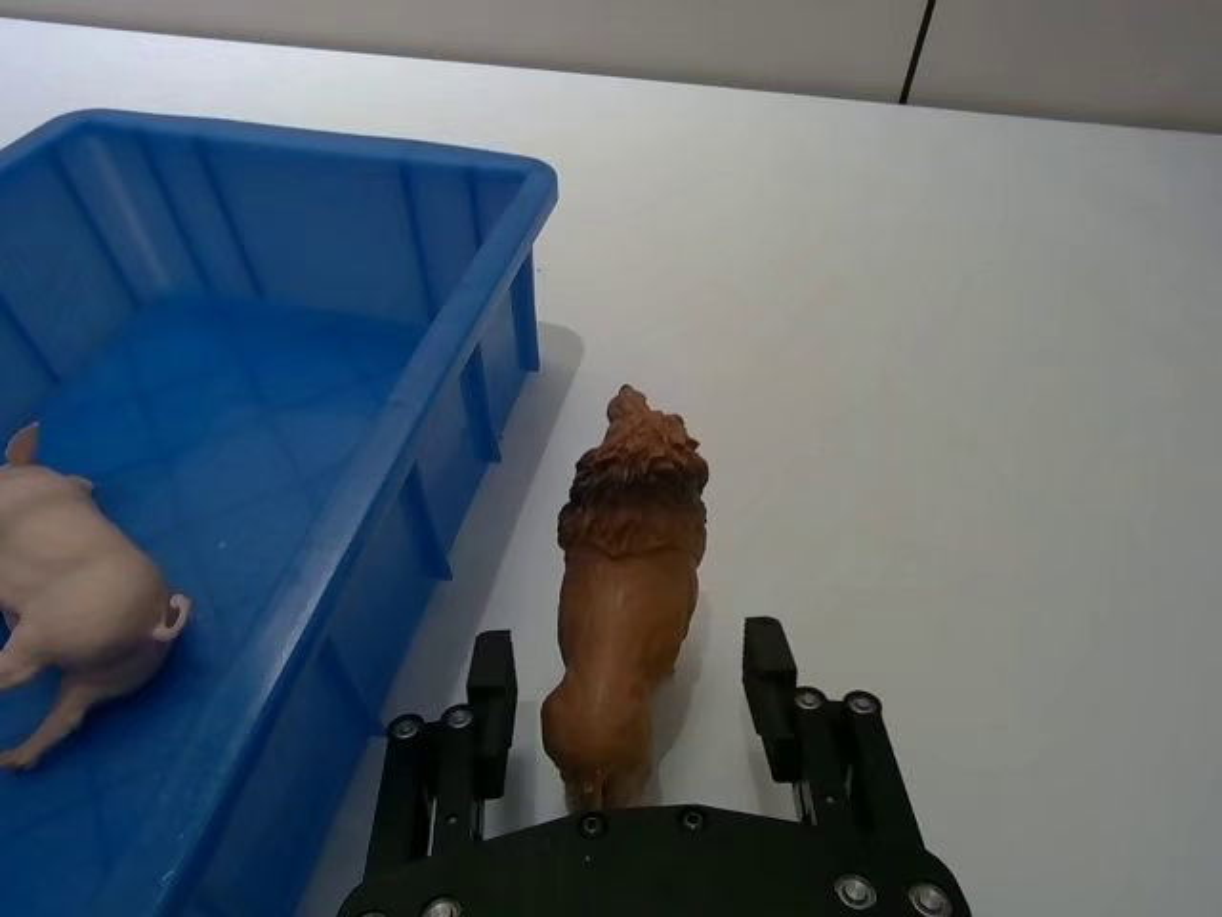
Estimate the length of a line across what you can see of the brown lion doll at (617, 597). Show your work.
Actual size ≈ 3.1 cm
Endpoints: (559, 592), (696, 605)
Size in the image = sqrt((696 - 559)^2 + (605 - 592)^2) = 138 px
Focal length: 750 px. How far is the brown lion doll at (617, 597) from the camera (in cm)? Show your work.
Depth = focal length * actual size / size in the image = 750 * 3.1 / 138 = 16.8 cm
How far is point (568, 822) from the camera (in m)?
0.11
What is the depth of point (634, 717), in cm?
15.3
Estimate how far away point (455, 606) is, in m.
0.22
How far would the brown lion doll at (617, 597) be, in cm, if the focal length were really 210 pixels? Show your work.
Depth = focal length * actual size / size in the image = 210 * 3.1 / 138 = 4.7 cm
